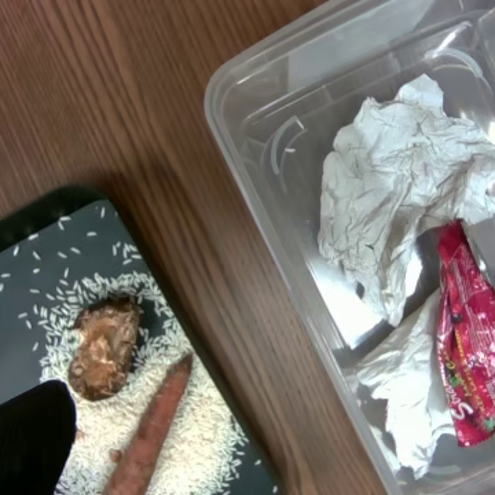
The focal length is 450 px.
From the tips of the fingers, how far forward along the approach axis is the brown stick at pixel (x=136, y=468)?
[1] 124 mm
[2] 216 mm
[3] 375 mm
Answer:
1
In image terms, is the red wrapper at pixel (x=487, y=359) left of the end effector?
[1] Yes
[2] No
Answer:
2
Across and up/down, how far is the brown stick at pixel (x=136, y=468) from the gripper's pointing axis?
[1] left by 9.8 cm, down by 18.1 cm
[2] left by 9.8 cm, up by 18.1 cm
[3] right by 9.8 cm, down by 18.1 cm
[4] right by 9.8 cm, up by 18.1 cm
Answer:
1
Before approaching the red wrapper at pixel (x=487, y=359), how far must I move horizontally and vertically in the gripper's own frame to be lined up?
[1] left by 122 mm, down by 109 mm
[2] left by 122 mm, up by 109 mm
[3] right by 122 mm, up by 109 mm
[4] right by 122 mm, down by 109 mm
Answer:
4
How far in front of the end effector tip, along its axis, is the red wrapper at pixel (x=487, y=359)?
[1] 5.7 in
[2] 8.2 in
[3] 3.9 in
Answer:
1
